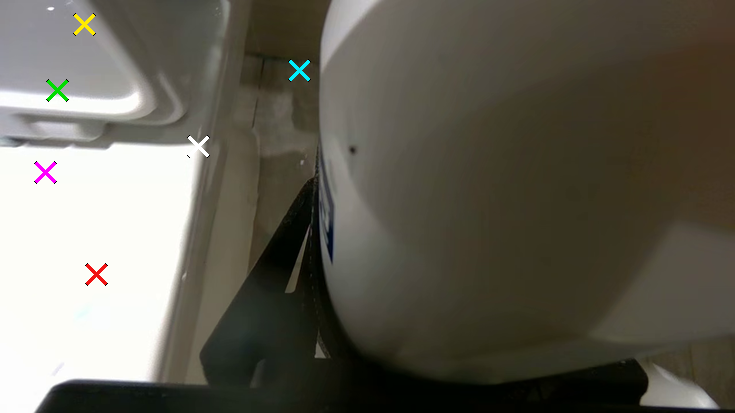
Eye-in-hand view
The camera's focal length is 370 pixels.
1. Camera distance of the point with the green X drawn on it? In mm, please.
Approx. 148 millimetres
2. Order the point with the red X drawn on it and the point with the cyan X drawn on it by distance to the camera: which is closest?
The point with the red X drawn on it
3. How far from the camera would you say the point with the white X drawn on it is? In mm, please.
Approx. 203 millimetres
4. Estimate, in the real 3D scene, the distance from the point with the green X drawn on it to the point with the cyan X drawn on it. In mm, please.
Approx. 573 millimetres
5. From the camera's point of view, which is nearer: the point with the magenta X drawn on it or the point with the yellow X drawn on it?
The point with the yellow X drawn on it
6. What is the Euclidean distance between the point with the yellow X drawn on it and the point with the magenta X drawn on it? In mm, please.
Approx. 111 millimetres
